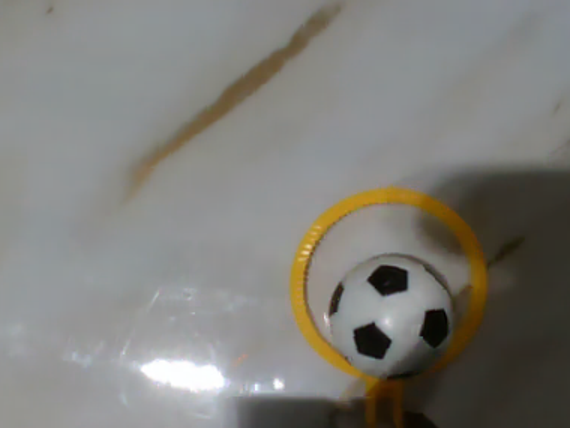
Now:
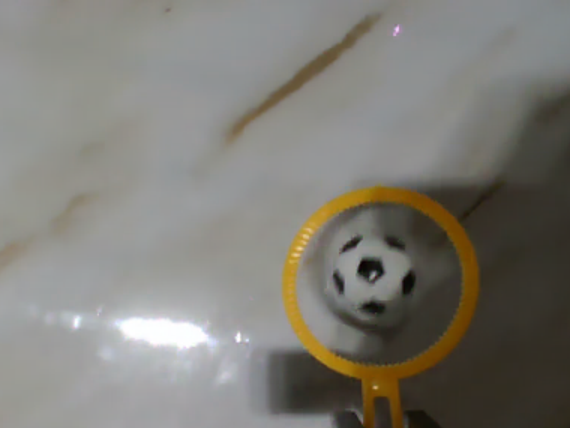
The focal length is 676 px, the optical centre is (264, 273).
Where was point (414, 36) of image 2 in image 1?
[387, 36]
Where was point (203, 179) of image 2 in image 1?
[98, 240]
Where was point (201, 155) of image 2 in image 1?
[95, 207]
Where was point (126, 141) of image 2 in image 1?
out of view
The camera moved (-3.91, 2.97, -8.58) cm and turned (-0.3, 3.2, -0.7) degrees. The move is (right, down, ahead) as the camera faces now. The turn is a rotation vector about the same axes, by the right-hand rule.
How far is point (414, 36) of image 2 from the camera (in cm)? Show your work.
Same point in image 1: (387, 36)
Lens distortion: small
Without the rotation = (387, 36) rotated by (0.3, -3.2, 0.7) degrees = (351, 35)
Disparity in x = 351 - 414 = -63 px
Pixels from centre = 351 - 264 = 87 px
Depth = (focal length * move right - pixels from centre * move ahead) / disparity = (676 * (-3.91) - 87 * (-8.58)) / (-63) = (-2643.16 - (-746.46)) / (-63) = -1896.7 / (-63) = 30.1 cm
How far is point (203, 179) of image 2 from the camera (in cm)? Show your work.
Same point in image 1: (98, 240)
Lens distortion: small
Without the rotation = (98, 240) rotated by (0.3, -3.2, 0.7) degrees = (58, 234)
Disparity in x = 58 - 203 = -145 px
Pixels from centre = 58 - 264 = -206 px
Depth = (focal length * move right - pixels from centre * move ahead) / disparity = (676 * (-3.91) - (-206) * (-8.58)) / (-145) = (-2643.16 - 1767.48) / (-145) = -4410.64 / (-145) = 30.4 cm
